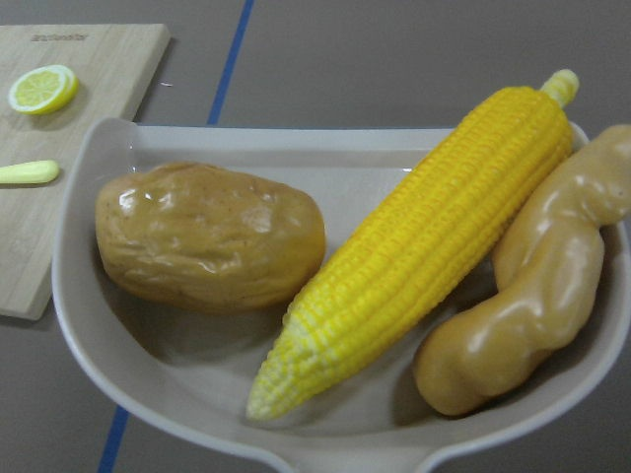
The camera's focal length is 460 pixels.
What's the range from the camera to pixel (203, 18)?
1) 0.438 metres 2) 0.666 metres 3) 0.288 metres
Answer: 1
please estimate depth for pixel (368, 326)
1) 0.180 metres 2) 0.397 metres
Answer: 1
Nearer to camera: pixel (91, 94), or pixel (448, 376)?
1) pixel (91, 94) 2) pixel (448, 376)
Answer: 2
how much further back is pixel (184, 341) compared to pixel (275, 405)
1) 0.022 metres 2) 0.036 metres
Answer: 2
